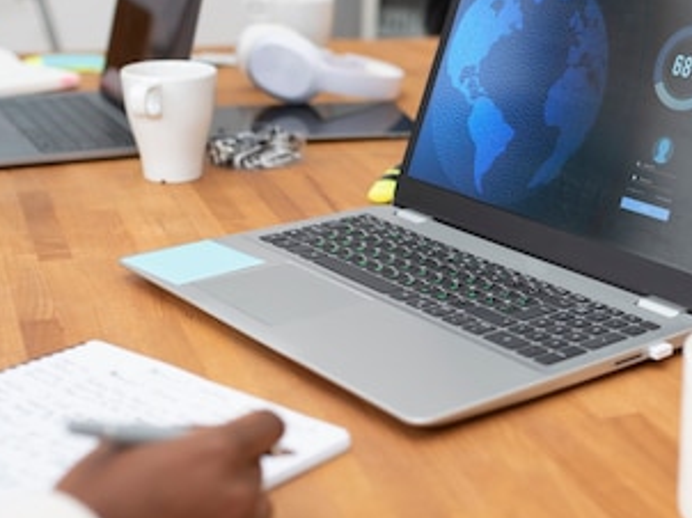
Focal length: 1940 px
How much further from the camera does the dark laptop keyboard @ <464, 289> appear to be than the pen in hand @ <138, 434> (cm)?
About 23.9 cm.
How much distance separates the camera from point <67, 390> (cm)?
About 101.4 cm.
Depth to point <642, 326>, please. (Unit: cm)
About 108.3 cm.
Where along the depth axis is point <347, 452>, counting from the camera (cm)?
About 97.7 cm.
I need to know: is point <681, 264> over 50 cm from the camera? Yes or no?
Yes.
